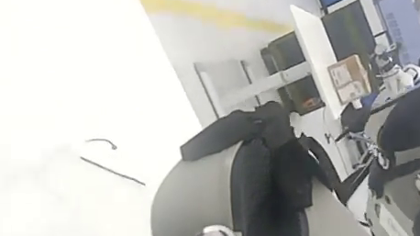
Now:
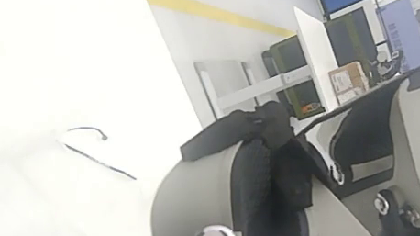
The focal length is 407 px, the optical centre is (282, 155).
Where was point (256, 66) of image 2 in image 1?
[255, 64]
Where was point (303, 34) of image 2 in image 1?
[300, 30]
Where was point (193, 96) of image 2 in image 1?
[194, 98]
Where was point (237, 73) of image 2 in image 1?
[236, 72]
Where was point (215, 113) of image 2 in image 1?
[216, 113]
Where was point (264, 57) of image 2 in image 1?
[263, 54]
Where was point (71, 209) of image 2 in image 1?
[84, 217]
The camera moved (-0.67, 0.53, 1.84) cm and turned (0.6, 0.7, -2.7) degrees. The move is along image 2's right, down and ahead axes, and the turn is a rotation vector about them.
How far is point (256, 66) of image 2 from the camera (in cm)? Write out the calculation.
Match in image 1: (255, 64)
Lens distortion: small
Corrected for the turn = (255, 64) rotated by (-0.6, -0.7, 2.7) degrees = (254, 67)
Shift in x = 254 − 256 = -2 px, too small to triangulate
Depth by eye ≈ 303.8 cm
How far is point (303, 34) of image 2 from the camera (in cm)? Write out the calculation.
Match in image 1: (300, 30)
Lens distortion: small
Corrected for the turn = (300, 30) rotated by (-0.6, -0.7, 2.7) degrees = (301, 36)
Shift in x = 301 − 303 = -2 px, too small to triangulate
Depth by eye ≈ 187.8 cm
